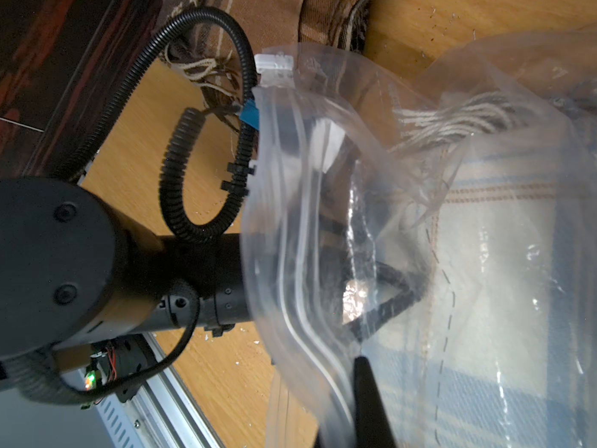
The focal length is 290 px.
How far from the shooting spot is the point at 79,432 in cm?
46.6

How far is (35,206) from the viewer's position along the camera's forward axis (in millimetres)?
118

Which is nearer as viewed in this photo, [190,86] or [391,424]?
[391,424]

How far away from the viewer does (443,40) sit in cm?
26.6

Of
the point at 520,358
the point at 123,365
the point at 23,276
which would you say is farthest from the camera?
the point at 123,365

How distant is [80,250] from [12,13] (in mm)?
532

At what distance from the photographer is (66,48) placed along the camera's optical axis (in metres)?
0.503

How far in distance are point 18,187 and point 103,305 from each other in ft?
0.162

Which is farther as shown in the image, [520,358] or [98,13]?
[98,13]

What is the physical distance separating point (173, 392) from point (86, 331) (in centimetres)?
32.8

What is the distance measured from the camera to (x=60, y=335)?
0.357ft

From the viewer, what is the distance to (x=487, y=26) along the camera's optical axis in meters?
0.246

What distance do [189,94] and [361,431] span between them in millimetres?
470

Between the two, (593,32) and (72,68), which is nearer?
(593,32)

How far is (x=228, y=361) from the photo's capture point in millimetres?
361

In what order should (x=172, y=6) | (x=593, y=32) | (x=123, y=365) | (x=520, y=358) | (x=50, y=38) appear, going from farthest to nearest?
(x=50, y=38) → (x=123, y=365) → (x=172, y=6) → (x=593, y=32) → (x=520, y=358)

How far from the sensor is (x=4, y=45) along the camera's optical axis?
1.512 feet

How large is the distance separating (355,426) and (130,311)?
113 mm

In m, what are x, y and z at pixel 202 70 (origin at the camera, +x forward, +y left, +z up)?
(0.347, 0.108, 0.167)

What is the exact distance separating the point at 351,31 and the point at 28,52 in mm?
496

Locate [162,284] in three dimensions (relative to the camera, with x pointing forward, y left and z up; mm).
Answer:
(166, 70, -29)

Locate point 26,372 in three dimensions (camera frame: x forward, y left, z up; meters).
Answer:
(0.127, 0.101, -0.052)

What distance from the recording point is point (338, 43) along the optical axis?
0.277 meters
